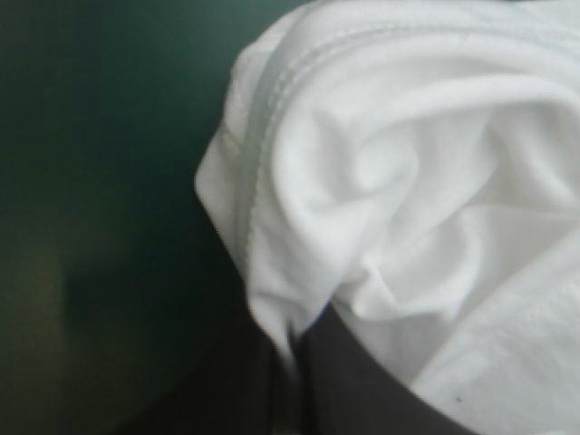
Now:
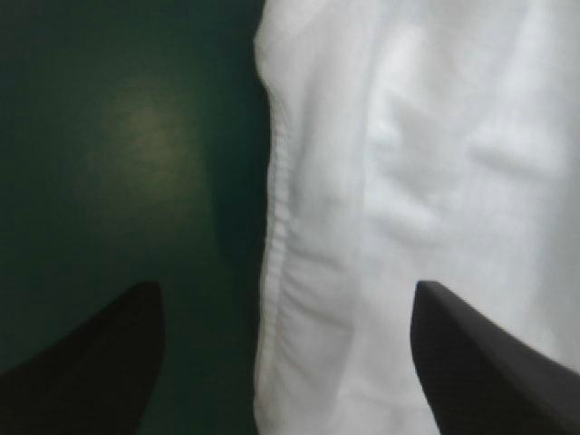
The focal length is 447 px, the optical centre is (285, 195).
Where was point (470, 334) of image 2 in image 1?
on the gripper
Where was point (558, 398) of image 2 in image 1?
on the gripper
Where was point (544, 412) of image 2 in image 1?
on the gripper
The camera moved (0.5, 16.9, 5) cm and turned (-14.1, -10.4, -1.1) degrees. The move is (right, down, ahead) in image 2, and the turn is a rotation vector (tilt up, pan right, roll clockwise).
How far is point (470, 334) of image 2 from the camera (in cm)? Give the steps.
Match in image 1: it moves with the camera, so can't triangulate
Estimated depth ≈ 8.8 cm
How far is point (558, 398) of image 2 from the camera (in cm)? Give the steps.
Match in image 1: it moves with the camera, so can't triangulate
Estimated depth ≈ 6.7 cm
